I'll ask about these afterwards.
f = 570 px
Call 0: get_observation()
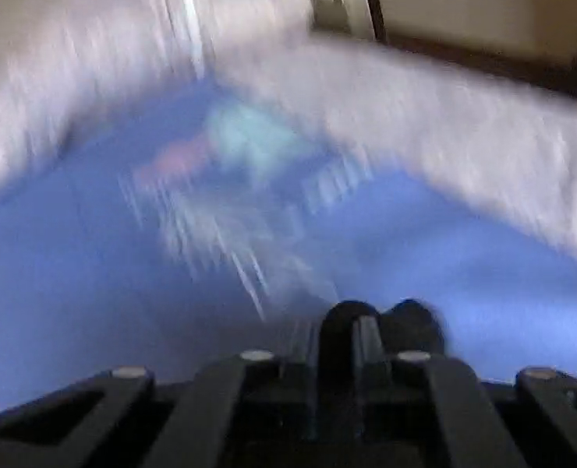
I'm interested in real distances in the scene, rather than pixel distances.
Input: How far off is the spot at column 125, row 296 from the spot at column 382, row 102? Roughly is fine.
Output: about 325 millimeters
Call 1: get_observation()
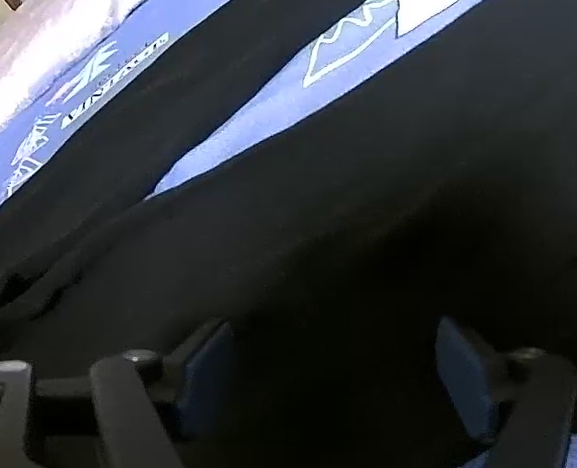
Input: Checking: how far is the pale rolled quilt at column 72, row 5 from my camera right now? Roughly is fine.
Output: about 957 millimeters
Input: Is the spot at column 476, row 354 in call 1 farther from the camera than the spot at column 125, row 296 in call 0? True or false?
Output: false
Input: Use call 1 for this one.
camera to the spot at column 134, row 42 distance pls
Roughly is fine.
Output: about 770 millimeters
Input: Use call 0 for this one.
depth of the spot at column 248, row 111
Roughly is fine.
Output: about 682 millimeters
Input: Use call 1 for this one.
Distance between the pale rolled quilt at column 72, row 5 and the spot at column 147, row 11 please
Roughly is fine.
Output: about 215 millimeters
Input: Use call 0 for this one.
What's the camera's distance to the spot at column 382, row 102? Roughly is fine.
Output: about 591 millimeters
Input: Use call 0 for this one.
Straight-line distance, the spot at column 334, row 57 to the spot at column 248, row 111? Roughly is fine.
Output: about 142 millimeters
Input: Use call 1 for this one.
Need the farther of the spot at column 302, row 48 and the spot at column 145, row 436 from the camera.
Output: the spot at column 302, row 48
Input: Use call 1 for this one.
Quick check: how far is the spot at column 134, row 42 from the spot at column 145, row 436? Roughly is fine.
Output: about 784 millimeters
